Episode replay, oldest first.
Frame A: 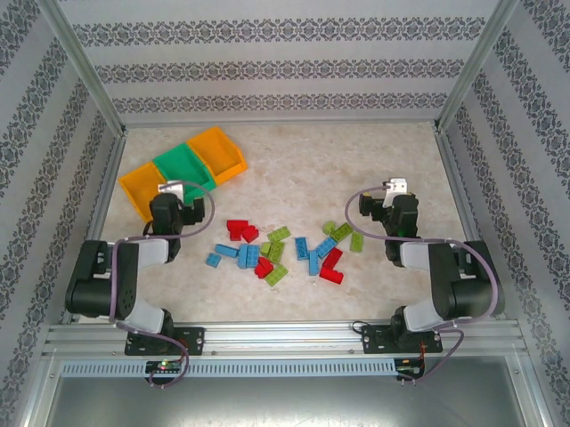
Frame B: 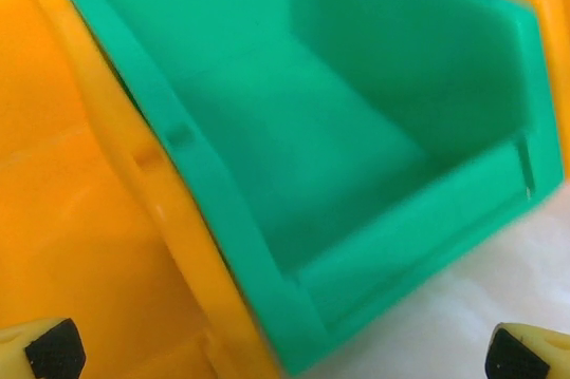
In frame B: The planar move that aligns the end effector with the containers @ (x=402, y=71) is 2.1 inches right and 1.5 inches up.
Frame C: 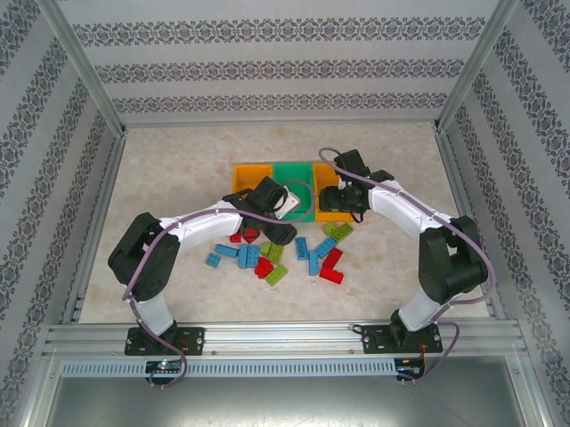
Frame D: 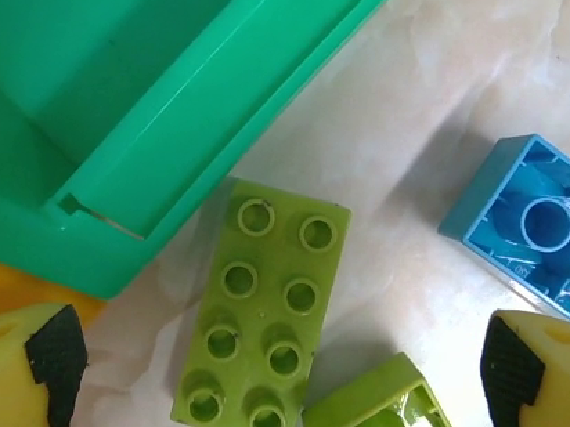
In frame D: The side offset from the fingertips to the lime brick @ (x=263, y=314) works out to 0.2 inches left.
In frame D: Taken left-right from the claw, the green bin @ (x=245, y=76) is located 0.3 inches left.
